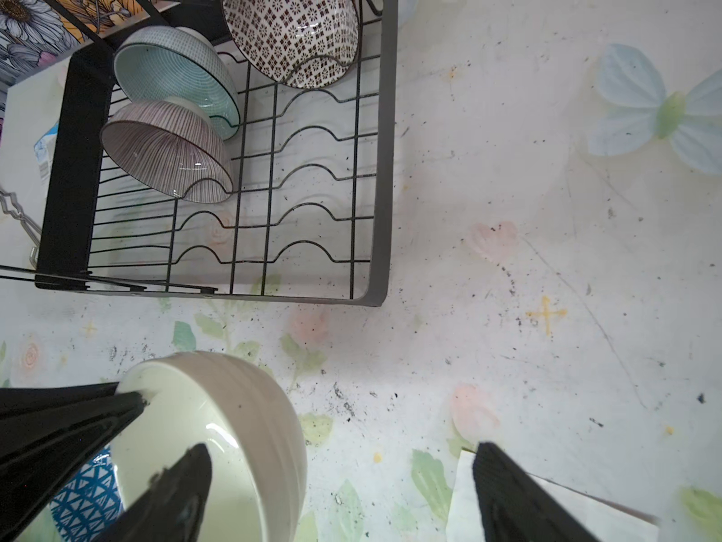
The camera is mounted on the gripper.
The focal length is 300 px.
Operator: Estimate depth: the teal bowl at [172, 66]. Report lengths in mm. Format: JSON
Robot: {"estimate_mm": 299}
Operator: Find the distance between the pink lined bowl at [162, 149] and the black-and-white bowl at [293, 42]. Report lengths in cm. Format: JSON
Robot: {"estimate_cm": 17.2}
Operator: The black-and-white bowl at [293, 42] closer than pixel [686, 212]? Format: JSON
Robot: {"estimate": false}
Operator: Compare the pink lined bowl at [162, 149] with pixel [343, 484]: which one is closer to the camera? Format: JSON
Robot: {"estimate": "pixel [343, 484]"}
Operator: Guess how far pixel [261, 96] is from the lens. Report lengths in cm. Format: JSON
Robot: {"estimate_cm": 33.1}
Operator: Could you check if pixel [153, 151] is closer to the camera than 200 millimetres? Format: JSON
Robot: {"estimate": false}
